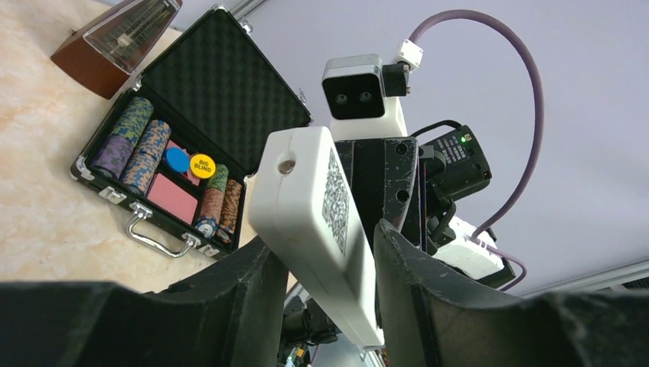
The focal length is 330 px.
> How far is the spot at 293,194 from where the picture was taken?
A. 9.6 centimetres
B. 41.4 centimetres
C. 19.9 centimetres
A
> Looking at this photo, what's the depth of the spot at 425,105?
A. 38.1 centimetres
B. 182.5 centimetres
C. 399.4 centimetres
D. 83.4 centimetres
D
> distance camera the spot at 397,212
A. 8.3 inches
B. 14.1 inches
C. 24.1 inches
A
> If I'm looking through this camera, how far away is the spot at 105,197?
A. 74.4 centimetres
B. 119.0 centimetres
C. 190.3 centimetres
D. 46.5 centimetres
D
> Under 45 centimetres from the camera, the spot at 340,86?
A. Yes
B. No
A
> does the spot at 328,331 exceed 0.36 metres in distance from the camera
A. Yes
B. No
A
